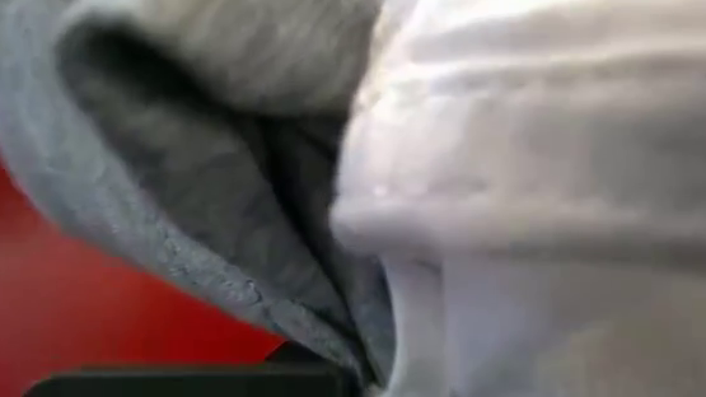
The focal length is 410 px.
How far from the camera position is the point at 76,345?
9.09 inches

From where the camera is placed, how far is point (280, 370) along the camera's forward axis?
0.04 meters

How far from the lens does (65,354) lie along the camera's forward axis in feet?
0.74

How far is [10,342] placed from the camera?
223 millimetres

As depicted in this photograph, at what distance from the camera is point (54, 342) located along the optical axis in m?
0.23

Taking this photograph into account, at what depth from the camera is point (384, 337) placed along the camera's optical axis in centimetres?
6.6

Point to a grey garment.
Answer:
[201, 163]

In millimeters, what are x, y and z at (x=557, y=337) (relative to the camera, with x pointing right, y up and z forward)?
(24, -16, 47)

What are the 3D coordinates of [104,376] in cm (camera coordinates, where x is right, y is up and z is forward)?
(-2.1, -1.5, 3.6)

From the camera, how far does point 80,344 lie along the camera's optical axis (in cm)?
23.2

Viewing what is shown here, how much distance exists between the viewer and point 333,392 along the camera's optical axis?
35 mm
